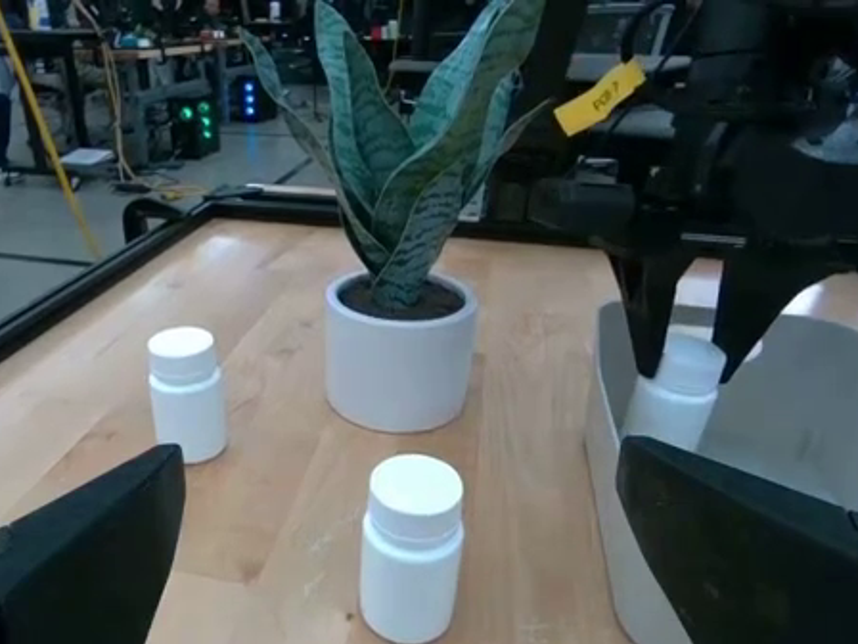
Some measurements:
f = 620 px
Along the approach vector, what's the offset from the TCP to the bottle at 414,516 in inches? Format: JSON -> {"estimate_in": 3.8}
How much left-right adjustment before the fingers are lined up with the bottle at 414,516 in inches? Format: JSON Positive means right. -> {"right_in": 0.7}
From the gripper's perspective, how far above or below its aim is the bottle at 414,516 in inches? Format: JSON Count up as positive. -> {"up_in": -3.1}
